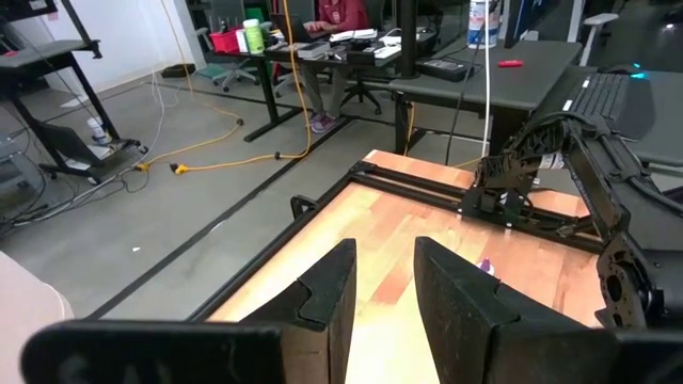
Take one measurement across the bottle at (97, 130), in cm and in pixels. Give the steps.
Real size: about 26.0 cm
Edges: (91, 118), (104, 143)
Size in the image = sqrt((104 - 91)^2 + (143 - 118)^2) = 28 px
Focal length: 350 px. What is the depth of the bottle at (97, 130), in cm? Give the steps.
Depth = focal length * real size / size in the image = 350 * 26.0 / 28 = 325.0 cm
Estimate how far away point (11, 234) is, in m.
2.442
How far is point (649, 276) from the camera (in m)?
0.220
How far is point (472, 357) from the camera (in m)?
0.062
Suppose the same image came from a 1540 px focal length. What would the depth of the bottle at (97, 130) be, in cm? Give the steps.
Depth = focal length * real size / size in the image = 1540 * 26.0 / 28 = 1430.0 cm
